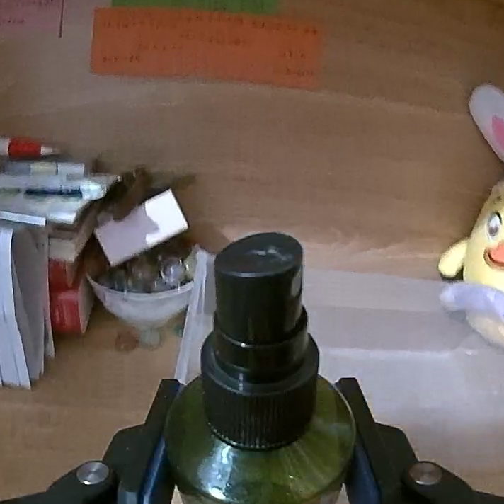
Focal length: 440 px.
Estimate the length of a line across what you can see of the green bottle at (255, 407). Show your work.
Actual size ≈ 3.9 cm
Edge pixels: (165, 435), (332, 385)
Apparent size = √((332 - 165)² + (435 - 385)²) = 174 px
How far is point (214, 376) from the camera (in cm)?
7.7
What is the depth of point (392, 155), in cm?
43.3
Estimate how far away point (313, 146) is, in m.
0.408
